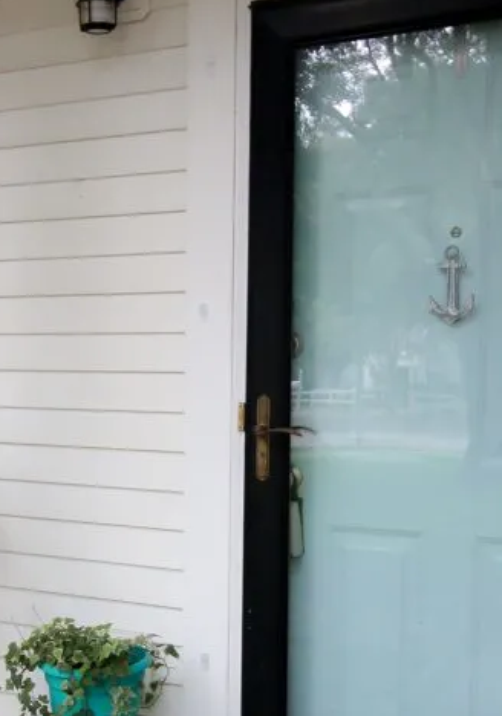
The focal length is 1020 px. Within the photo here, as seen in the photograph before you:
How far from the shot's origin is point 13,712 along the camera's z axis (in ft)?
9.45

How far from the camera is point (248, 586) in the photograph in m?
2.58

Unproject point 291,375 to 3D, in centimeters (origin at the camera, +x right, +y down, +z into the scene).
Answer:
(10, 5, 261)

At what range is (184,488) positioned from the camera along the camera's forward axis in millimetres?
2679

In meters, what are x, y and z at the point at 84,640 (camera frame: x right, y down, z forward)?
(-0.41, 0.69, 2.43)

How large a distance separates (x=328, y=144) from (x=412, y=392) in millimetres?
660

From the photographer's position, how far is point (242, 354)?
263cm

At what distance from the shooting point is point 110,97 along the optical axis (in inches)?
113

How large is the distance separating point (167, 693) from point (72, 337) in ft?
3.36

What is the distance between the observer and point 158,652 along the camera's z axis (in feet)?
8.55

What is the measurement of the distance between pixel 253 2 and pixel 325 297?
745 millimetres

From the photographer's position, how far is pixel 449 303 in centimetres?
251

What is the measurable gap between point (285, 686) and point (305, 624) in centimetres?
17

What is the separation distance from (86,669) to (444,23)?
1.72 metres

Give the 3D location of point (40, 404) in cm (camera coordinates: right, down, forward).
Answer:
(-61, 14, 292)

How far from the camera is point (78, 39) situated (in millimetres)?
2914

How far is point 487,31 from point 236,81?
0.60 m

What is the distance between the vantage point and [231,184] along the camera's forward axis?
8.71ft
